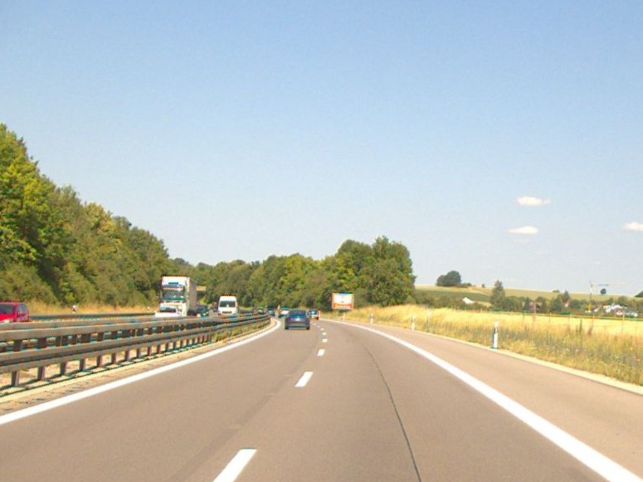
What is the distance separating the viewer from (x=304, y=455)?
13723 millimetres

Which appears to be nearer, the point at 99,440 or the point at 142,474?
the point at 142,474

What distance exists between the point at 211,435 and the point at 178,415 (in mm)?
3189

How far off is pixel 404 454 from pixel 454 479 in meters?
1.93

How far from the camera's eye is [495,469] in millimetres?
12531

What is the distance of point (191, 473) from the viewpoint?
480 inches

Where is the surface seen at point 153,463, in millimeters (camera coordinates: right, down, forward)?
(-1627, 2051, 12983)

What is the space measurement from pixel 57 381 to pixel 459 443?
512 inches

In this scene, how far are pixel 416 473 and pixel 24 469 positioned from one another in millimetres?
3666

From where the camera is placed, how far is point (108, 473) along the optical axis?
12.2 metres

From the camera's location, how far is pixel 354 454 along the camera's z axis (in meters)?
13.8

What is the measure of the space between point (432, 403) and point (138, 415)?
4842 mm

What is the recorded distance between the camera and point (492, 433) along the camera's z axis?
52.8 feet

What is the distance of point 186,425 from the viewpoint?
56.4 ft

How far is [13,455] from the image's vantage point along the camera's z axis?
13646mm

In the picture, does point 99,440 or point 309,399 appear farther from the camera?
point 309,399

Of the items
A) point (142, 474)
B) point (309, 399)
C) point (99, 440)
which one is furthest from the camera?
point (309, 399)

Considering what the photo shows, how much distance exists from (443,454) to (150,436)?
3.78 metres

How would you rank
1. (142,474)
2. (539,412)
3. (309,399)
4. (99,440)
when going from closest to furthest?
(142,474) → (99,440) → (539,412) → (309,399)

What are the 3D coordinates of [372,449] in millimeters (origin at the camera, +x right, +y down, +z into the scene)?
(548, 2131, 14313)

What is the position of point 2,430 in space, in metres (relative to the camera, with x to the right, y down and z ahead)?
(-3.85, 2.20, 16.39)

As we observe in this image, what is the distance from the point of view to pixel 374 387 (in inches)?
989
